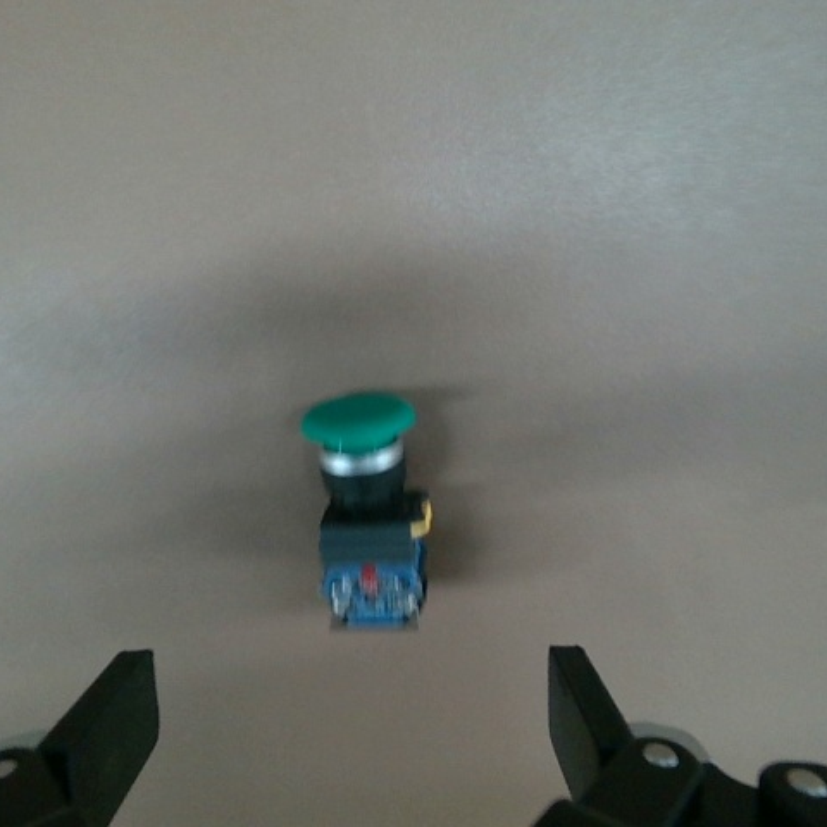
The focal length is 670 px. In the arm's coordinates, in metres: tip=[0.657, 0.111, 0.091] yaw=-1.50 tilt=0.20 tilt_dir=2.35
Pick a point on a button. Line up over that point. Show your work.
Button: pixel (364, 512)
Going straight down, the gripper lands at: (393, 541)
Error right in the image ≈ -0.012 m
Error up in the image ≈ 0.007 m
Image right, in the arm's axes = (cos(yaw), sin(yaw)) = (cos(-1.50), sin(-1.50)) = (0.071, -0.997)
Image up, in the arm's axes = (-sin(yaw), cos(yaw)) = (0.997, 0.071)
Move = error right × image right + error up × image up = -0.012 × (0.071, -0.997) + 0.007 × (0.997, 0.071) = (0.006, 0.012) m
New position = tip + move = (0.657, 0.111) + (0.006, 0.012) = (0.663, 0.123) m
Length of the move = √(0.006² + 0.012²) = 0.013 m
Lined up to begin with (within 0.02 m)? 0.013 < 0.02, so yes
